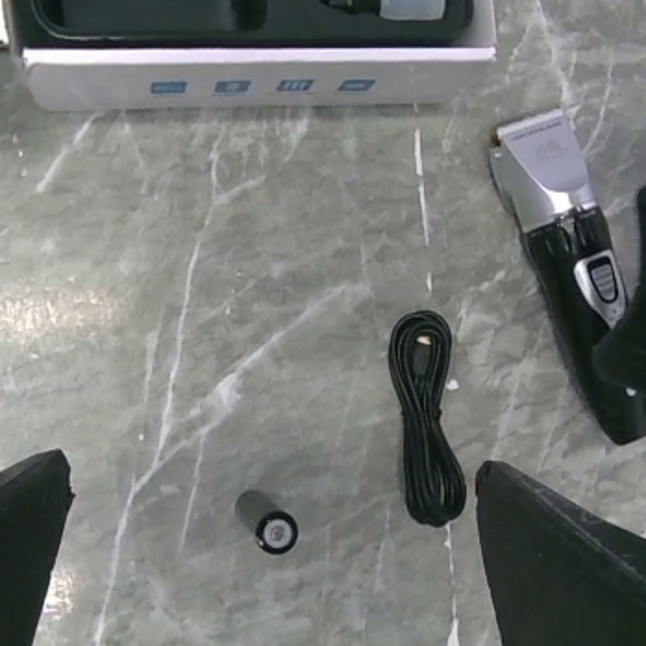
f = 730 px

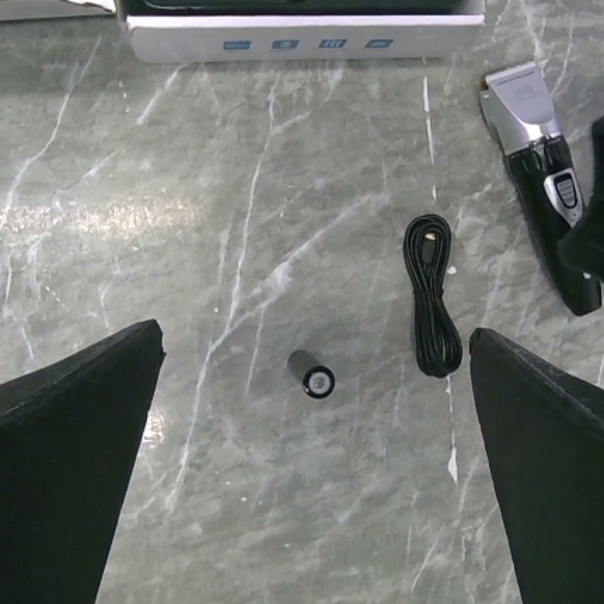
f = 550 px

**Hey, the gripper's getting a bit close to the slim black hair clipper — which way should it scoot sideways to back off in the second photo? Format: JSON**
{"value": "left"}

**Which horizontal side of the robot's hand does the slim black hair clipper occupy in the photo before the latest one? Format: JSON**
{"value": "right"}

